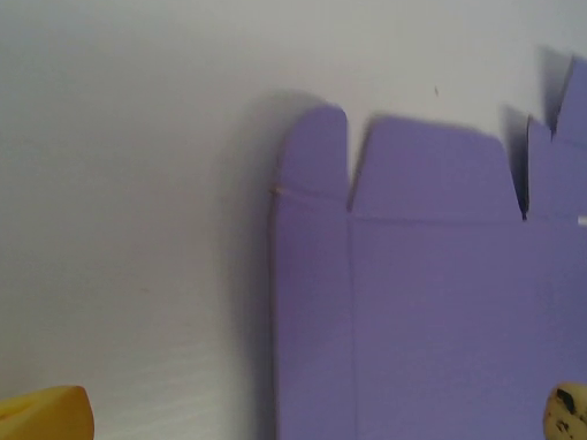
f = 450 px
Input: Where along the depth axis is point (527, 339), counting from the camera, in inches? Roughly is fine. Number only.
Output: 8
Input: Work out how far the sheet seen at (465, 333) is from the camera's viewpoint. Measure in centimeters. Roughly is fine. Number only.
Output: 19
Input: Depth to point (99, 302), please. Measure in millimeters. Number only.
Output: 111
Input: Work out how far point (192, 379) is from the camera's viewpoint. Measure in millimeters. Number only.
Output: 122
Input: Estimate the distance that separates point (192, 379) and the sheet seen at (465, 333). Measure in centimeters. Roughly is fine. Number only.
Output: 12
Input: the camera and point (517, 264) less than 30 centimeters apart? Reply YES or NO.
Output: YES.
